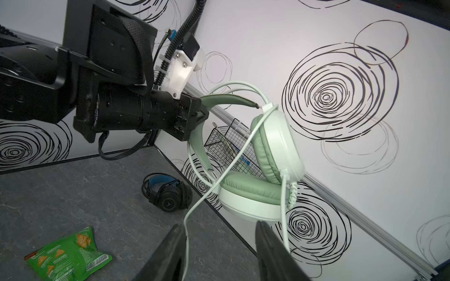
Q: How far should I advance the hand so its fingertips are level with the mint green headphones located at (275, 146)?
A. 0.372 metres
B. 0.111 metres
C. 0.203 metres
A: B.
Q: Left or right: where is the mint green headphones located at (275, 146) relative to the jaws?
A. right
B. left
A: A.
